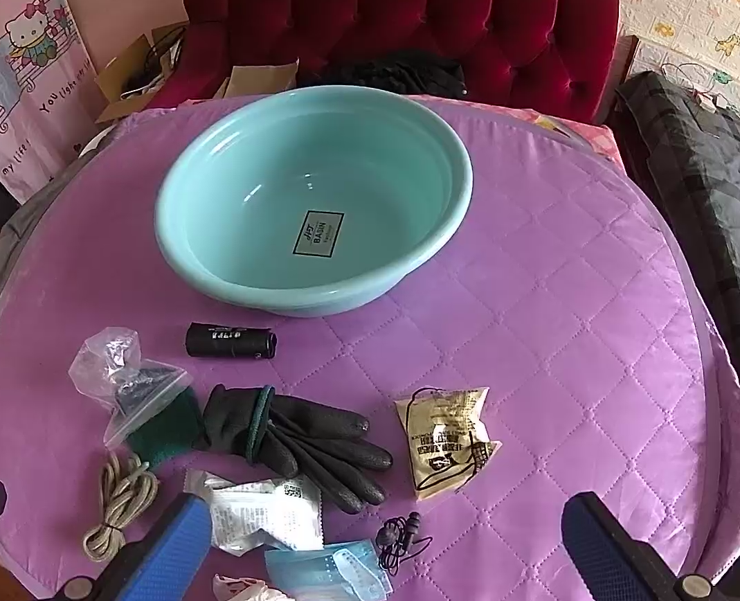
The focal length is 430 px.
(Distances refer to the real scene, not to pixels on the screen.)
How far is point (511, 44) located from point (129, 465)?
1.248 m

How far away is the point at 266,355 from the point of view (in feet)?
1.146

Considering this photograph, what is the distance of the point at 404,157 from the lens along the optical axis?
0.416 m

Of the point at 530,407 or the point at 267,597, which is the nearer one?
the point at 267,597

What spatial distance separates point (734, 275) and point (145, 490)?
1.036 m

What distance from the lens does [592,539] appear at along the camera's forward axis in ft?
0.262

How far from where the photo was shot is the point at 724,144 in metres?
0.864

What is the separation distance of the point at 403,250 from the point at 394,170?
9.3 centimetres

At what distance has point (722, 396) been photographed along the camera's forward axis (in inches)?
11.84

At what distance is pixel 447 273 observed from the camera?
1.295 ft

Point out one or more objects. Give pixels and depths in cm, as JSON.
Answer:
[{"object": "black knit gloves", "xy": [295, 440], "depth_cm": 29.4}, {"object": "round teal plastic basin", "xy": [232, 288], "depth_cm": 28.3}]

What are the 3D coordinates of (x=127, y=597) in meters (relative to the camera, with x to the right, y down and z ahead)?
(-0.051, 0.057, 0.060)

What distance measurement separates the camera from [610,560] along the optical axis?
71 mm

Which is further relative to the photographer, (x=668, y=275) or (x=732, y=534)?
(x=668, y=275)

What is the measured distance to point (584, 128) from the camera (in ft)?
1.837

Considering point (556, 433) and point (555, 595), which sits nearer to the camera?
point (555, 595)

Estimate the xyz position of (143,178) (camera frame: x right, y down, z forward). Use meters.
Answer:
(-0.297, -0.173, 0.494)

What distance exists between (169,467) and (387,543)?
0.194 m
